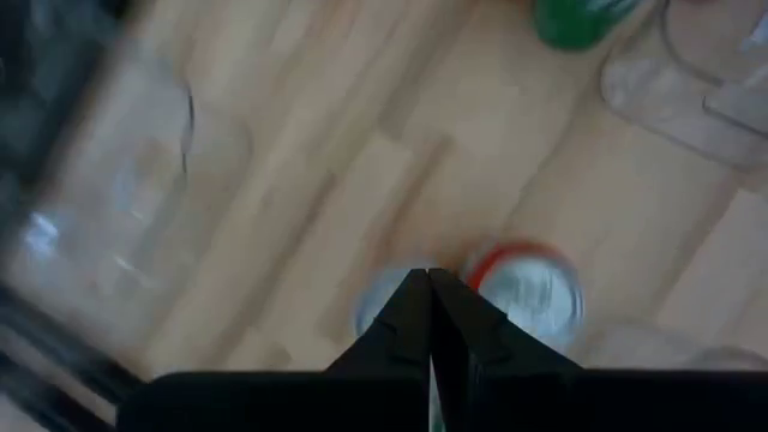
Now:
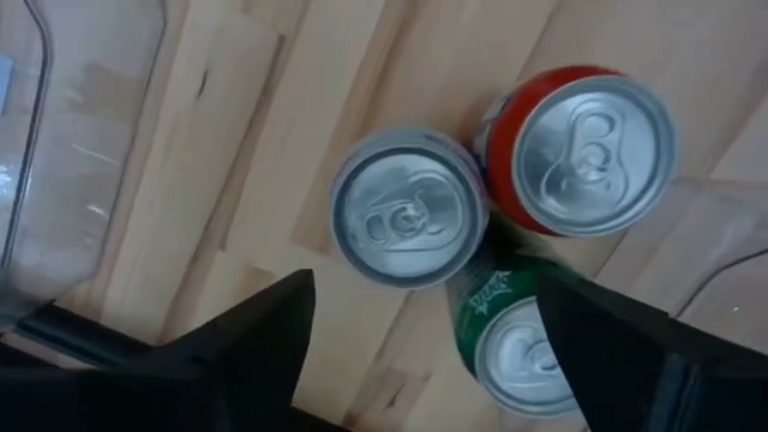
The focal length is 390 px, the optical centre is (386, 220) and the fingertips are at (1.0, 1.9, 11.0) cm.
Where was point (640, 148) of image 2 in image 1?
[562, 300]
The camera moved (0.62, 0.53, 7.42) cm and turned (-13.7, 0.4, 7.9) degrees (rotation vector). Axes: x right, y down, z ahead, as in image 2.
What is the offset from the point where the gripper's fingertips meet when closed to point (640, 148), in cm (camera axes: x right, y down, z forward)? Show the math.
Same point in image 1: (562, 300)
Lens distortion: small
With the camera's turn undone = (562, 300) rotated by (13.7, -0.4, -7.9) degrees = (559, 182)
Shift in x = 559 - 640 = -81 px
Pixels from centre = 559 - 386 = 173 px
Depth = (focal length · move right - pixels from centre · move ahead) / shift = (390 · 0.62 - 173 · 7.42) / (-81) = (241.8 - 1283.66) / (-81) = -1041.86 / (-81) = 12.9 cm
Right of the camera = (x - centre x) · depth / focal length = (640 - 386) · 12.9 / 390 = 8.4 cm
Down from the camera = (y - centre y) · depth / focal length = (148 - 220) · 12.9 / 390 = -2.4 cm
Offset = (right, down, depth) - fingertips = (8.4, -2.4, 12.9) - (1.0, 1.9, 11.0) = (7.4, -4.3, 1.9) cm
Between the fingers? no
